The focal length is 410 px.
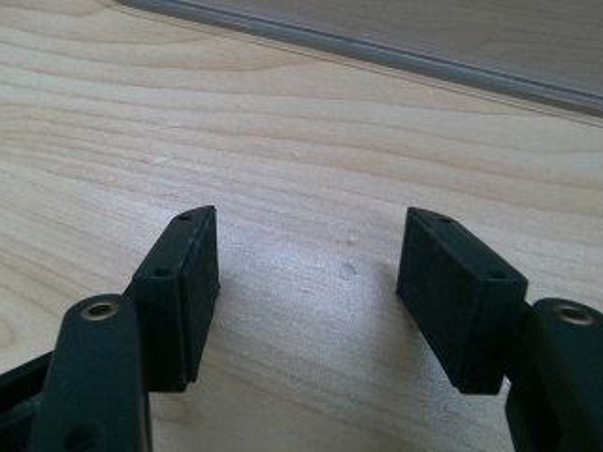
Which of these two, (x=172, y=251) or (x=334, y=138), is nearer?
(x=172, y=251)

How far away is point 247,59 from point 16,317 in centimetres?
11.4

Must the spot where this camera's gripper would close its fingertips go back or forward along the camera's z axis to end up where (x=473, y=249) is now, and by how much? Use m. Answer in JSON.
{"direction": "back", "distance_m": 0.035}

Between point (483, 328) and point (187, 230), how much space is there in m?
0.058

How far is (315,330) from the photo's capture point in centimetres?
10.4

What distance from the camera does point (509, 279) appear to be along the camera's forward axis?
6.8cm

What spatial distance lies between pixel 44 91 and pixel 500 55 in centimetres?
16.9

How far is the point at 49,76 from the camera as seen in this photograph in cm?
14.4

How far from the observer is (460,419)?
9.6 centimetres

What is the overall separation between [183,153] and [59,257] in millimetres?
48

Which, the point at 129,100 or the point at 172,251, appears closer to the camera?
the point at 172,251

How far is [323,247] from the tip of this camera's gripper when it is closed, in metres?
0.005

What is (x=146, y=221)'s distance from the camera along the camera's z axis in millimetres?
117

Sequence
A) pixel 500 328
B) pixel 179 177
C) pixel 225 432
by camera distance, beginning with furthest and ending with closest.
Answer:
pixel 179 177 → pixel 225 432 → pixel 500 328

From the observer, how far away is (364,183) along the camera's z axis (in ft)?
0.419

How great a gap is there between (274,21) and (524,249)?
12.3cm

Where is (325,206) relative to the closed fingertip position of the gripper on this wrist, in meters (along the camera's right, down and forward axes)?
(0.005, -0.012, 0.010)

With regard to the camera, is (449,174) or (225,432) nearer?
(225,432)

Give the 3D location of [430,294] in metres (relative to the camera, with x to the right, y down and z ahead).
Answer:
(0.025, 0.014, 0.083)

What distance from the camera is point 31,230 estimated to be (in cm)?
11.4

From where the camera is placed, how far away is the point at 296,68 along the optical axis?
0.151 meters

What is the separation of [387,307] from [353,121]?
65mm

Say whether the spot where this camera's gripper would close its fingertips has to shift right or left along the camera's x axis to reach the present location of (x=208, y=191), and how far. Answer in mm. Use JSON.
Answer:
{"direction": "left", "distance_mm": 30}

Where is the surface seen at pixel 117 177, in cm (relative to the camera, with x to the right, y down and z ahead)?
(-5.7, -1.5, 12.4)

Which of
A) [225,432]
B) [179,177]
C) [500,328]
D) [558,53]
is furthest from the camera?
[558,53]

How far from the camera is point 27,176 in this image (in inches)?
4.84

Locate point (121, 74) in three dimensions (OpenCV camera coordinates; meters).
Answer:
(-0.066, -0.056, 0.147)
